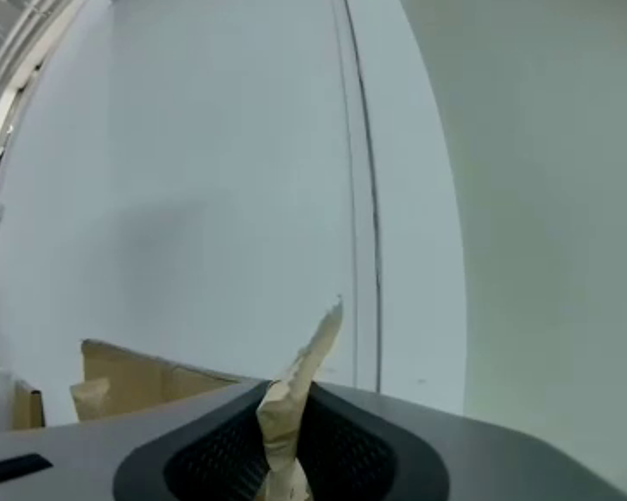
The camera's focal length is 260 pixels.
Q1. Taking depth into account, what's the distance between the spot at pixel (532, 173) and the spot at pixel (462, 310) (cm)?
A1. About 28.7 centimetres.

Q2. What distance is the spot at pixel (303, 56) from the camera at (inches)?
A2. It's about 15.9 inches away.

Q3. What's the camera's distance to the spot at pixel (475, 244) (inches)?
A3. 14.0 inches, roughly.

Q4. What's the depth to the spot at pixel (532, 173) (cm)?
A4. The camera is 34.6 centimetres from the spot at pixel (532, 173).

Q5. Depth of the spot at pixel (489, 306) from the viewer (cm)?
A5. 33.7 centimetres.

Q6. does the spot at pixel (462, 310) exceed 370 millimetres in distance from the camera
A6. No

